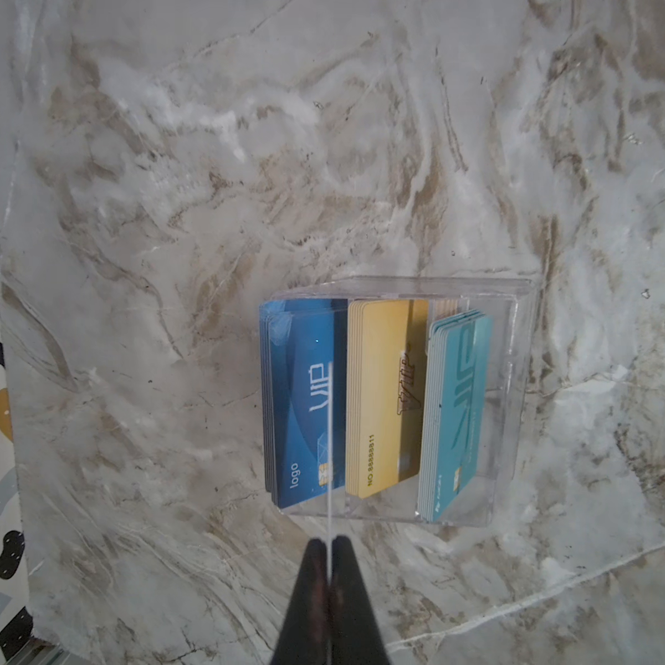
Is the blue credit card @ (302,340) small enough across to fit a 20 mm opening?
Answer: no
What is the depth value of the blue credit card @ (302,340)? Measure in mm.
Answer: approximately 158 mm
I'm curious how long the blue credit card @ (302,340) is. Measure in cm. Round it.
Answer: approximately 9 cm
